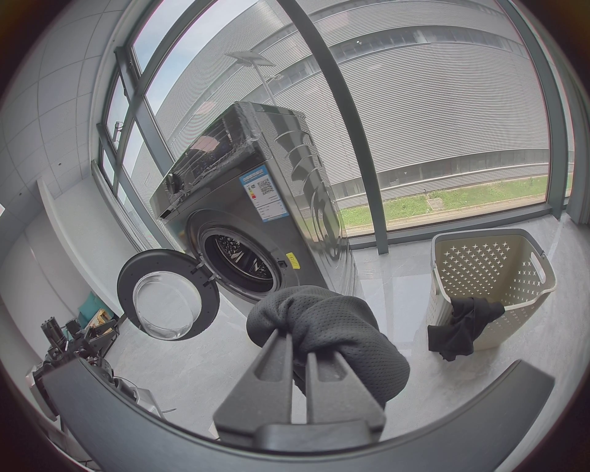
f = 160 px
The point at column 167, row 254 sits 517 millimeters from the camera.
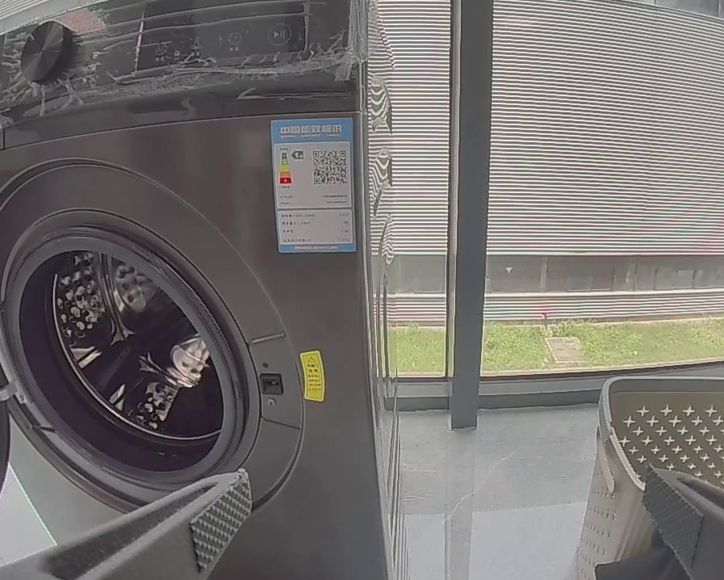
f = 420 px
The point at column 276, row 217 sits 357 millimeters from the camera.
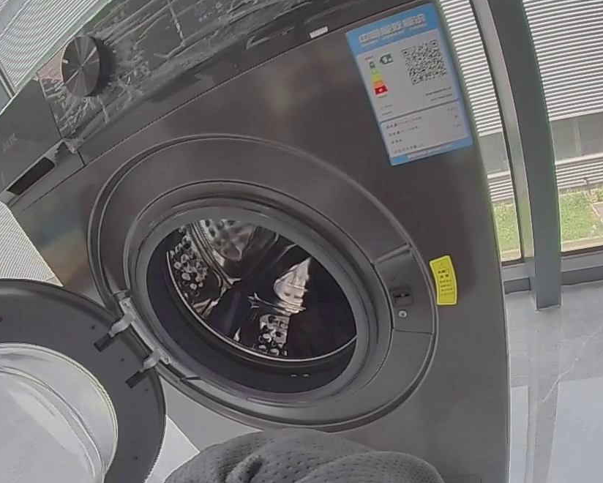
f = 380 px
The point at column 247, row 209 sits 383 millimeters from the camera.
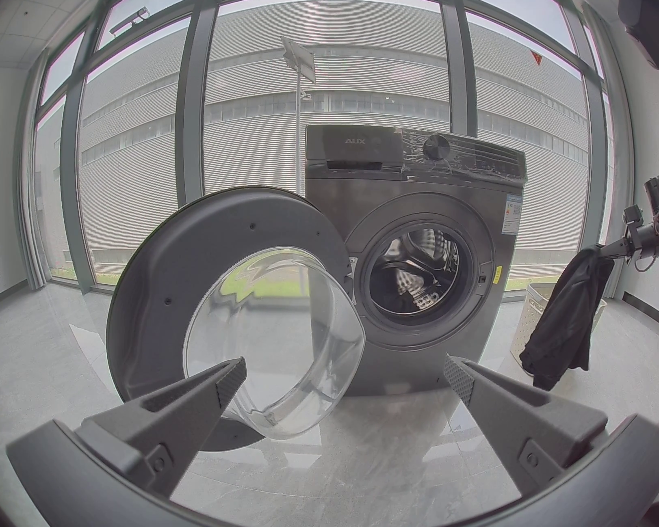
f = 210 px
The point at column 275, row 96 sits 925 millimeters from the camera.
